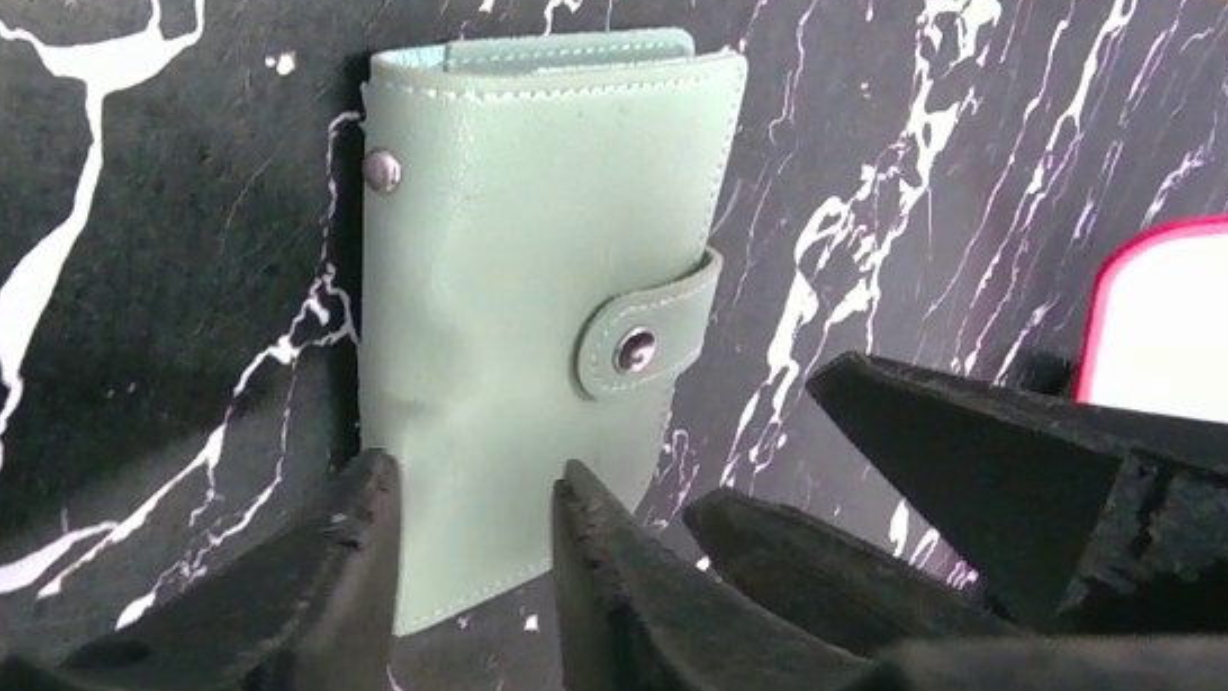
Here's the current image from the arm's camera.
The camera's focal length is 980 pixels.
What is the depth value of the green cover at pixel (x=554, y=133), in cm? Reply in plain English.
Looking through the camera, the green cover at pixel (x=554, y=133) is about 14.9 cm away.
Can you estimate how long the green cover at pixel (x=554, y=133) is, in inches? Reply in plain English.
In real life, the green cover at pixel (x=554, y=133) is about 4.2 in long.
